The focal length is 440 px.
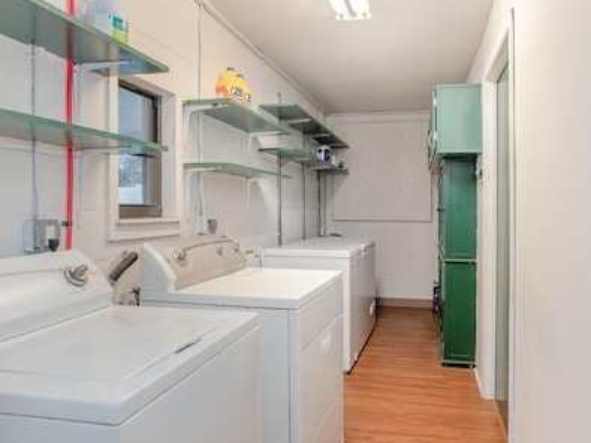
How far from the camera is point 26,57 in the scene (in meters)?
1.54

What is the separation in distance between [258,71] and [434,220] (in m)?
3.03

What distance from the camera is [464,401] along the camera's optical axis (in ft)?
9.32

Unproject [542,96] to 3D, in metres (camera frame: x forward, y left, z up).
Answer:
(1.41, -0.84, 0.42)

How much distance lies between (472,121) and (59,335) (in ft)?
8.86

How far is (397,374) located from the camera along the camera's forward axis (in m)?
3.32

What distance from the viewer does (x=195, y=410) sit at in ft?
3.56

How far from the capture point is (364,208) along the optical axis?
5683 millimetres

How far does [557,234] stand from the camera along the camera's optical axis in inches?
50.3

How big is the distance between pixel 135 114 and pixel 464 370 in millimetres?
2927

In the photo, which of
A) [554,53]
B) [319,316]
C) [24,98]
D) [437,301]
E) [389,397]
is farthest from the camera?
[437,301]

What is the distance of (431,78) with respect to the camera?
4.05m

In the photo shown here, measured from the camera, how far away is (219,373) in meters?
1.21

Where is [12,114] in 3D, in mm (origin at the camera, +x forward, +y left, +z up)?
(1225, 736, 283)

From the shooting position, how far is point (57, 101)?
5.47 feet

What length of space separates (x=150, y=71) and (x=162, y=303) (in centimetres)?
93

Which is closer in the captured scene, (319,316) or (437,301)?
(319,316)

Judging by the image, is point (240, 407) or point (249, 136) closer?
point (240, 407)

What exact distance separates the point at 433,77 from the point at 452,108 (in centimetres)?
116

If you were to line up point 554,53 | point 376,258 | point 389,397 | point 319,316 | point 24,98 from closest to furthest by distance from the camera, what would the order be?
point 554,53 < point 24,98 < point 319,316 < point 389,397 < point 376,258

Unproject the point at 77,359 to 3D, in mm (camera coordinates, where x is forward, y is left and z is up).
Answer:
(1066, 491, -313)

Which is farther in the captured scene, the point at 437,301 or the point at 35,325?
the point at 437,301

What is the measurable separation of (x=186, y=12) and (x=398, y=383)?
277cm
